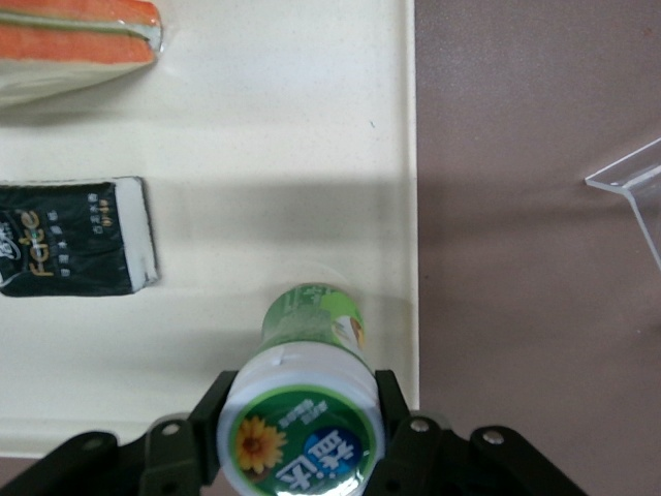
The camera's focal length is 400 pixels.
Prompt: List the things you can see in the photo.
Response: A green and white container held by a black gripper, a dark packet with a white end, a wrapped orange and white item, a pale tray and part of a clear plastic object.

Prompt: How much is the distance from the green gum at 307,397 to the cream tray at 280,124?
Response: About 12.2 centimetres

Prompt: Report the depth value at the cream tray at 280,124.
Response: About 18.4 centimetres

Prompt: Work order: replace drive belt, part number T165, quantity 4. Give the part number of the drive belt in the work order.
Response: The drive belt's part number is T165.

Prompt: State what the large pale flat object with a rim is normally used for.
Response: Holding or carrying items

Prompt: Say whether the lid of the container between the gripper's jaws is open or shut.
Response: Shut

